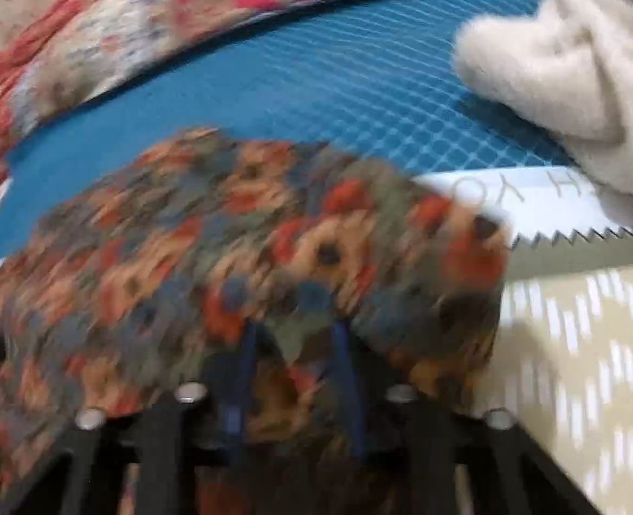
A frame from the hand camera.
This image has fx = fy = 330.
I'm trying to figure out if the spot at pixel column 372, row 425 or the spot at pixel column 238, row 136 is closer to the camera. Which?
the spot at pixel column 372, row 425

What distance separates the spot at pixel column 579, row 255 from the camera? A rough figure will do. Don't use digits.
eleven centimetres

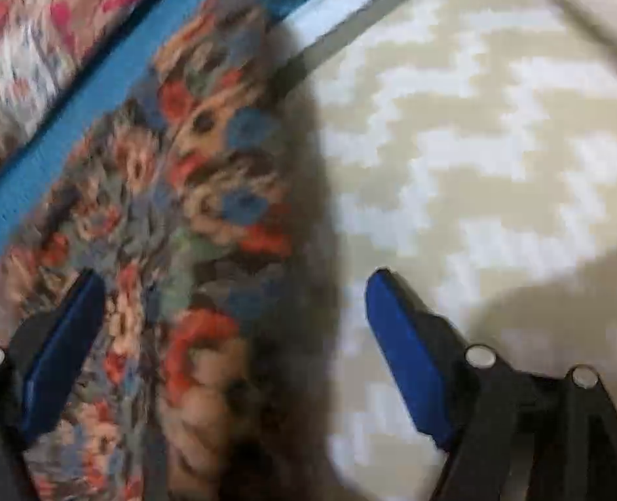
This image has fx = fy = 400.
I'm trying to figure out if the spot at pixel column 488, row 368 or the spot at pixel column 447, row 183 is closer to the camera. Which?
the spot at pixel column 488, row 368

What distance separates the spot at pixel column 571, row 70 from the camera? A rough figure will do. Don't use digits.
nine centimetres

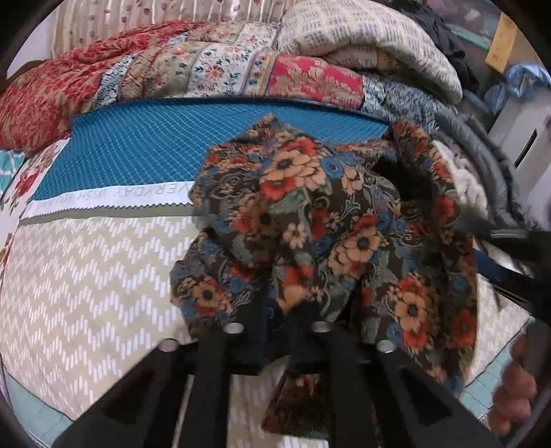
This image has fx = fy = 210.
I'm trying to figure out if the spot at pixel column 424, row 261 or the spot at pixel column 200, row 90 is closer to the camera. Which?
the spot at pixel column 424, row 261

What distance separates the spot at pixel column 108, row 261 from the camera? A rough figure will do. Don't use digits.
seventeen centimetres

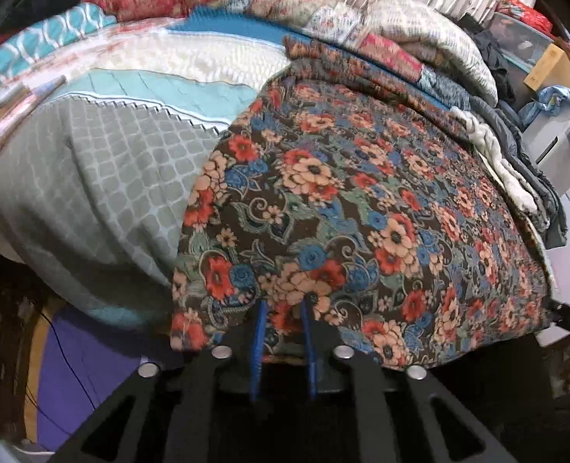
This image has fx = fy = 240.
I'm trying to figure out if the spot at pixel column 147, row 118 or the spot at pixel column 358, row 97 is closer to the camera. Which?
the spot at pixel column 147, row 118

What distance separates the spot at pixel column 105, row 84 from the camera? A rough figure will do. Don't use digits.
fifteen centimetres

